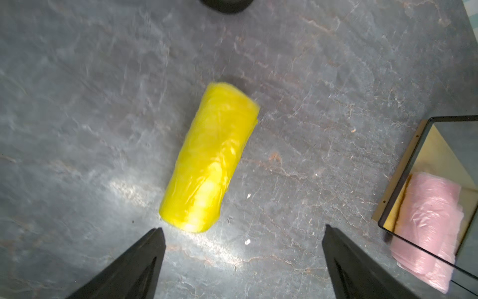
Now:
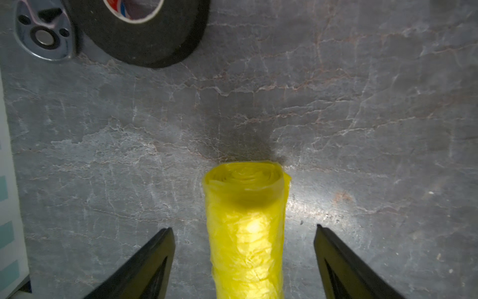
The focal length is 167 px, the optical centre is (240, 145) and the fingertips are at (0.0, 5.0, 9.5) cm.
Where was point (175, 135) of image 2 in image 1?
[190, 53]
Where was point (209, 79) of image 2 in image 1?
[233, 36]
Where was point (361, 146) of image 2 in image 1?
[294, 129]
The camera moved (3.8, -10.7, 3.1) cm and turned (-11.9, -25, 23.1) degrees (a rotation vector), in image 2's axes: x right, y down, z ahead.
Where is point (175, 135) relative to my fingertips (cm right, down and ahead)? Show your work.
In image 1: (190, 53)
Lens distortion: small
Without the rotation = (190, 53) rotated by (11.9, 25, -23.1) degrees = (220, 28)
Disparity in y = 28 - 135 = -107 px
Pixels from centre = 28 - 145 = -117 px
Depth = (focal length · move down - pixels from centre · move ahead) / disparity = (167 · (-10.7) - (-117) · 3.1) / (-107) = (-1786.9 - (-362.7)) / (-107) = -1424.2 / (-107) = 13.3 cm
Right of the camera = (x - centre x) · depth / focal length = (175 - 240) · 13.3 / 167 = -5.2 cm
Down from the camera = (y - centre y) · depth / focal length = (135 - 145) · 13.3 / 167 = -0.8 cm
From the fingertips = (right, down, depth) - fingertips = (-5.2, -0.8, 13.3) - (0.0, 5.0, 9.5) = (-5.2, -5.8, 3.8) cm
Between the fingers? no
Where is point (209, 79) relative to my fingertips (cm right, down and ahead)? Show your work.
In image 1: (233, 36)
Lens distortion: small
Without the rotation = (233, 36) rotated by (11.9, 25, -23.1) degrees = (252, -26)
Disparity in y = -26 - 79 = -105 px
Pixels from centre = -26 - 145 = -171 px
Depth = (focal length · move down - pixels from centre · move ahead) / disparity = (167 · (-10.7) - (-171) · 3.1) / (-105) = (-1786.9 - (-530.1)) / (-105) = -1256.8 / (-105) = 12.0 cm
Right of the camera ≈ -2.2 cm
Down from the camera ≈ -4.4 cm
From the fingertips = (right, down, depth) - fingertips = (-2.2, -4.4, 12.0) - (0.0, 5.0, 9.5) = (-2.2, -9.4, 2.5) cm
Between the fingers? no
